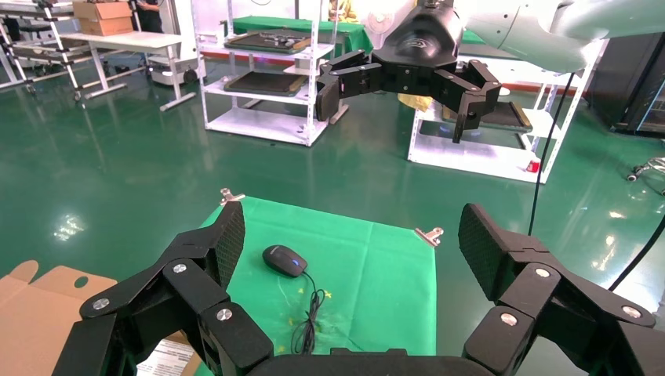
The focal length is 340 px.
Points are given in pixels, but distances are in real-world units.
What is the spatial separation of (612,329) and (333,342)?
21.26 inches

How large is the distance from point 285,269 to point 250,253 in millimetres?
99

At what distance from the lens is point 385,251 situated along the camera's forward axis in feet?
2.508

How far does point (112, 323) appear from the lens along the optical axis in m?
0.083

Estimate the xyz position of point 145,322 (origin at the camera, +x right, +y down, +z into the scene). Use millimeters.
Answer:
(-54, 37, 97)

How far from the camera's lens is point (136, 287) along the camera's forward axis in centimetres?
9.8

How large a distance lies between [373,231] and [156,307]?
0.739 metres

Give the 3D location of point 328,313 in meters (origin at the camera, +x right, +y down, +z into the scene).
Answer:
(-0.008, 0.223, 0.624)

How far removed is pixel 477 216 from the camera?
0.141 meters

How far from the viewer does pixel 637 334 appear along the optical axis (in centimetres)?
8.1

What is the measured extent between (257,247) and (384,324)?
32.1cm

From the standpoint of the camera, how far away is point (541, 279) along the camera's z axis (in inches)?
3.95

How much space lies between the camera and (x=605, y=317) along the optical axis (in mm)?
90

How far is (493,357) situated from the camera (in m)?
0.073

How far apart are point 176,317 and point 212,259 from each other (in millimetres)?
22

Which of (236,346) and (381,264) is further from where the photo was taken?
(381,264)

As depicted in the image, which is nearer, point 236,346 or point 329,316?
point 236,346

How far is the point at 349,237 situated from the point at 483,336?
720 millimetres

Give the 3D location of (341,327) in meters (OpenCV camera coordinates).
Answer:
(0.014, 0.240, 0.600)

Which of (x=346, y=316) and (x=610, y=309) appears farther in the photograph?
(x=346, y=316)

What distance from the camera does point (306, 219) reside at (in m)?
0.841
